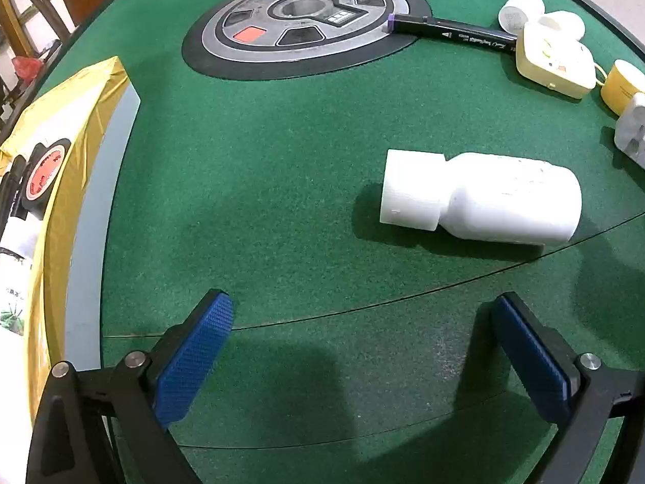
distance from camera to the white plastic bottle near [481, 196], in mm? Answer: 106 millimeters
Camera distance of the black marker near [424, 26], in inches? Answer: 8 inches
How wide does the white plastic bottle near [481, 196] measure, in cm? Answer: 3 centimeters
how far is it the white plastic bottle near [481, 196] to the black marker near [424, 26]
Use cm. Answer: 17 centimeters
